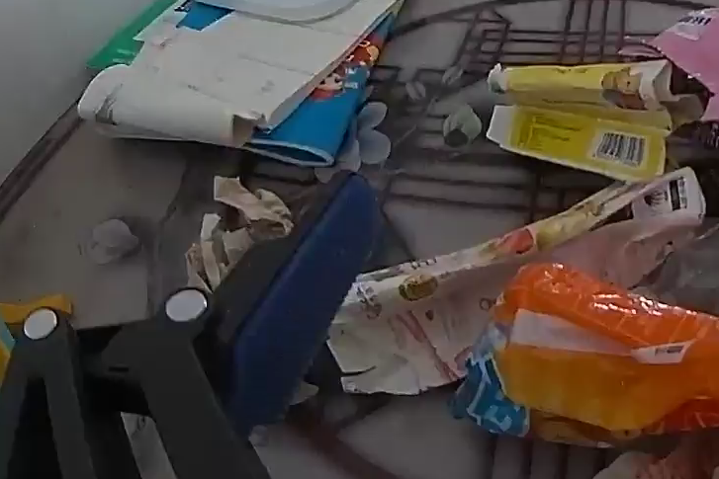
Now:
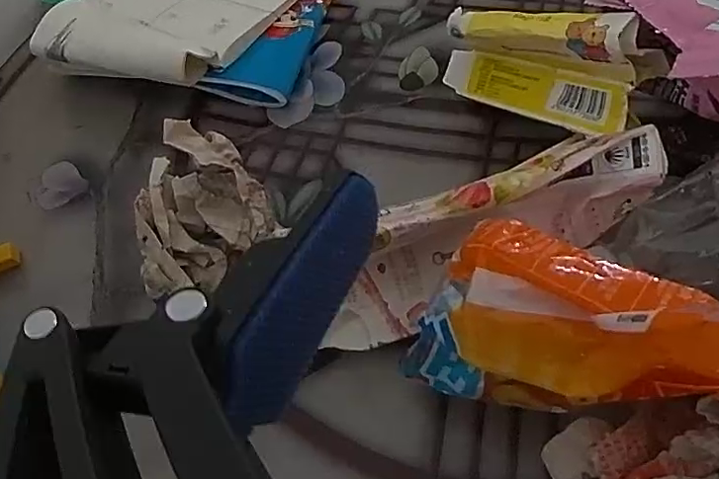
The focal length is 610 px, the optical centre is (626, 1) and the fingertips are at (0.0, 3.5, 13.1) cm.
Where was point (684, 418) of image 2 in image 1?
out of view
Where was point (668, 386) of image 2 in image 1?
[708, 416]
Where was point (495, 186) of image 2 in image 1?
[538, 232]
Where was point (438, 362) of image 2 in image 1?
[485, 402]
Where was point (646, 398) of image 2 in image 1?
[688, 429]
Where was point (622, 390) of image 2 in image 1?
[664, 421]
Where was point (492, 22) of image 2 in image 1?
[531, 76]
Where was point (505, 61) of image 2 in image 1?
[546, 114]
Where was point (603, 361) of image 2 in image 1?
[644, 394]
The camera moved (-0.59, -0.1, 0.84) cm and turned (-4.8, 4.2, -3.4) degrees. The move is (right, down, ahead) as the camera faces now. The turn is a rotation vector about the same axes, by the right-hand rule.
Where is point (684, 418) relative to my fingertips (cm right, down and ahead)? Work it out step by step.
In image 1: out of view, so can't triangulate
Depth ≈ 15.6 cm
Right of the camera ≈ 1.8 cm
Down from the camera ≈ 13.0 cm
Offset = (right, down, depth) - fingertips = (1.8, 13.0, 15.6) - (0.0, 3.5, 13.1) = (1.8, 9.5, 2.5) cm
Between the fingers? no
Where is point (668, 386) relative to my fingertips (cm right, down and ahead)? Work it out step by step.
In image 1: (708, 416)
Lens distortion: too large to triangulate
Depth ≈ 14.7 cm
Right of the camera ≈ 1.2 cm
Down from the camera ≈ 10.9 cm
Offset = (right, down, depth) - fingertips = (1.2, 10.9, 14.7) - (0.0, 3.5, 13.1) = (1.2, 7.4, 1.6) cm
Between the fingers? no
